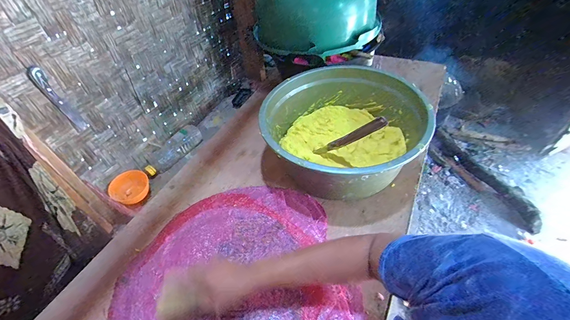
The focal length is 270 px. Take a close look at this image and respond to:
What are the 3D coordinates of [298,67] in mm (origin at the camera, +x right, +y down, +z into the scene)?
(46, -307, 893)

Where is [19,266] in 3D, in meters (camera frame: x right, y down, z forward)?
(-0.539, 0.216, 0.548)

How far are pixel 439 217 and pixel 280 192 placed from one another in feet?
4.70

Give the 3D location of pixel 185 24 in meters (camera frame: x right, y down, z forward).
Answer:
(-0.334, -0.455, 0.903)

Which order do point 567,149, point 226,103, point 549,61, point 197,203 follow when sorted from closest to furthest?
point 197,203
point 226,103
point 549,61
point 567,149

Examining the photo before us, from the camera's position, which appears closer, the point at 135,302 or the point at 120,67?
the point at 135,302

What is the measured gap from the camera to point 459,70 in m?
1.81

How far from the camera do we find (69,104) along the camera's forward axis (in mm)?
666

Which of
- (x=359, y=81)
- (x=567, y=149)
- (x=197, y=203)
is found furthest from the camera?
(x=567, y=149)

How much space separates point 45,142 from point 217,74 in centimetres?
63.6

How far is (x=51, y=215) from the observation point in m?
0.57

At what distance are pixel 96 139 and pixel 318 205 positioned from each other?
25.39 inches

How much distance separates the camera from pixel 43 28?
1.895 ft

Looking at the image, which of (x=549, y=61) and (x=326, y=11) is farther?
(x=549, y=61)

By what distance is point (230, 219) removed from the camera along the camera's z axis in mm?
661

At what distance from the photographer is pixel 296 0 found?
829 mm

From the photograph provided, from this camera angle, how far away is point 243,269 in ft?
1.59

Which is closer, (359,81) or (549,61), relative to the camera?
(359,81)

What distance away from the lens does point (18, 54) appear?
21.90 inches

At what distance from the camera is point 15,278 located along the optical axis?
0.55m

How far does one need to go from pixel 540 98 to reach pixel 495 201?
761mm

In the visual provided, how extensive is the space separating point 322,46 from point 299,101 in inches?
7.89

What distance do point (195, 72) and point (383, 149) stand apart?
2.378 feet
